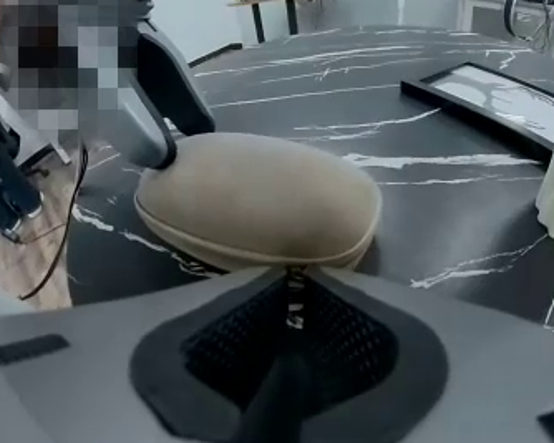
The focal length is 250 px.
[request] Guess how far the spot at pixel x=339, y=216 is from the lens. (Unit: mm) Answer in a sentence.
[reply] Relative to the camera, the spot at pixel x=339, y=216 sits at a depth of 121 mm.
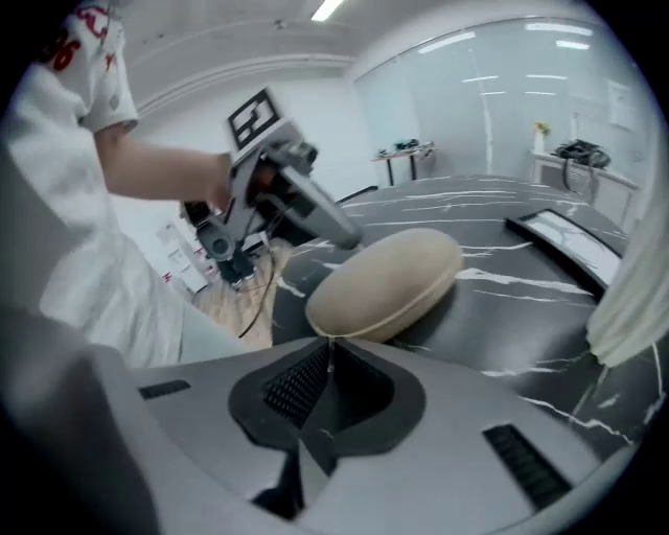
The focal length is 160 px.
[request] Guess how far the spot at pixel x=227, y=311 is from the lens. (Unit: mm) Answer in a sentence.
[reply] Relative to the camera, the spot at pixel x=227, y=311 sits at a depth of 1528 mm.
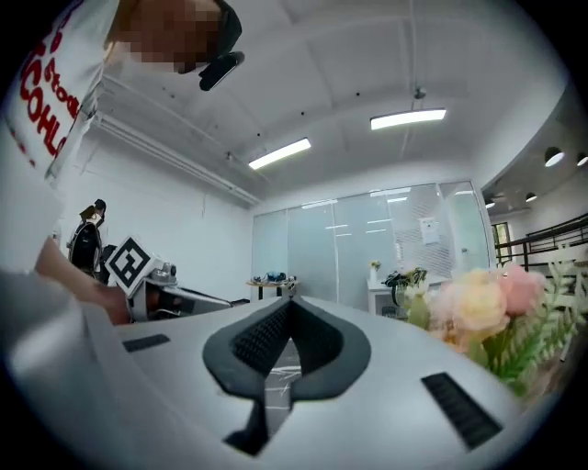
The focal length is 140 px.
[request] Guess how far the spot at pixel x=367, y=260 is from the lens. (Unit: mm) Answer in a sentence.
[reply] Relative to the camera, the spot at pixel x=367, y=260 sits at a depth of 2328 mm.
